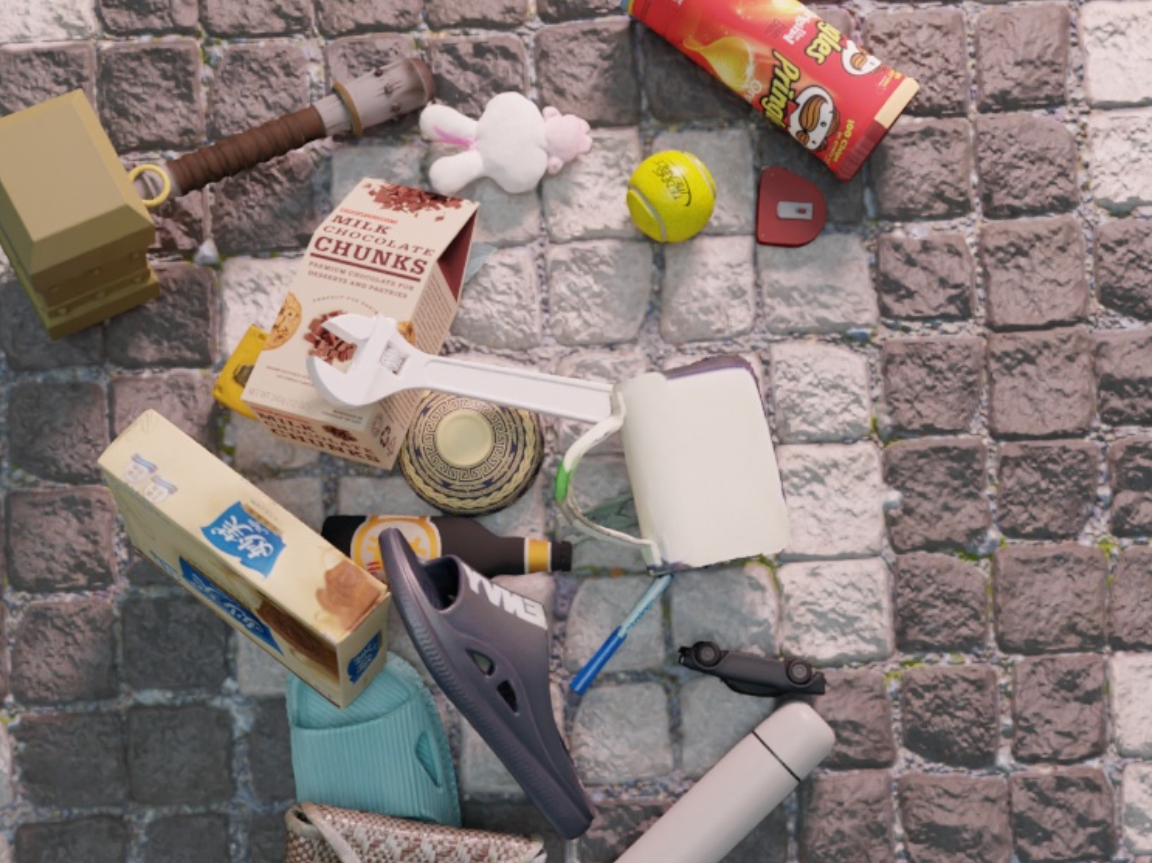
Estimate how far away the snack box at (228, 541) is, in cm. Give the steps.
Opposite edges: (105, 448), (385, 663)
Real span ~ 24.5 cm
Apparent span = sqrt((385 - 105)**2 + (663 - 448)**2) = 353 px
Focal length ~ 1420 px
Depth = focal length * real span / apparent span = 1420 * 24.5 / 353 = 98.6 cm
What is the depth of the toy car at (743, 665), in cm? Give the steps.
Opposite edges: (679, 658), (825, 687)
Real span ~ 11.1 cm
Apparent span = sqrt((825 - 679)**2 + (687 - 658)**2) = 149 px
Depth = focal length * real span / apparent span = 1420 * 11.1 / 149 = 105.8 cm
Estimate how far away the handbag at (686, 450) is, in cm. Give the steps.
Opposite edges: (554, 478), (781, 478)
Real span ~ 16.3 cm
Apparent span = 781 - 554 = 227 px
Depth = focal length * real span / apparent span = 1420 * 16.3 / 227 = 102.0 cm
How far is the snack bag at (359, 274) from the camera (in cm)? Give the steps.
Opposite edges: (415, 187), (311, 446)
Real span ~ 20.2 cm
Apparent span = sqrt((415 - 311)**2 + (446 - 187)**2) = 279 px
Depth = focal length * real span / apparent span = 1420 * 20.2 / 279 = 102.8 cm
